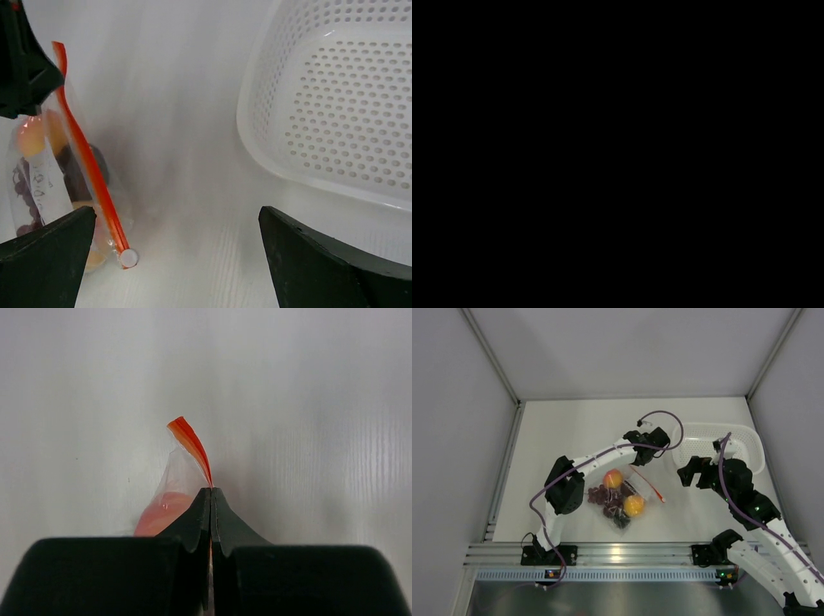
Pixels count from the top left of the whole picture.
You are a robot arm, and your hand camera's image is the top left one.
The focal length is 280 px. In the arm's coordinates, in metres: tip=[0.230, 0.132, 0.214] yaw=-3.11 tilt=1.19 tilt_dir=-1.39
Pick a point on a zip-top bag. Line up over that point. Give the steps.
Zip-top bag: at (48, 192)
Going straight down, the gripper lands at: (239, 236)
Offset right in the picture: about -0.158 m
Offset up in the picture: about 0.037 m
Picture right, in the arm's axes = (cos(yaw), sin(yaw)) = (cos(-3.11), sin(-3.11)) = (-1.000, -0.032)
Picture up, in the arm's axes = (-sin(yaw), cos(yaw)) = (0.032, -1.000)
Move = offset right * picture right + offset up * picture up = -0.158 * (-1.000, -0.032) + 0.037 * (0.032, -1.000) = (0.159, -0.032) m
Target = tip + move = (0.230, 0.132) + (0.159, -0.032) = (0.389, 0.100) m
Length of the move = sqrt(0.159^2 + (-0.032)^2) = 0.162 m
Already lined up (within 0.02 m)? 0.162 >= 0.02, so no
